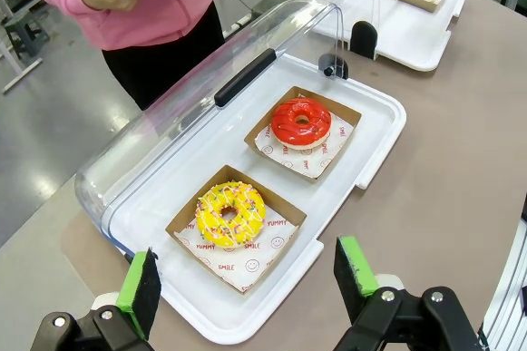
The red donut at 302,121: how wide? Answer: Around 0.09 m.
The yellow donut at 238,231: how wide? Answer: Around 0.09 m.
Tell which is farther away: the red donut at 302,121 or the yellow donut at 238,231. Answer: The red donut.
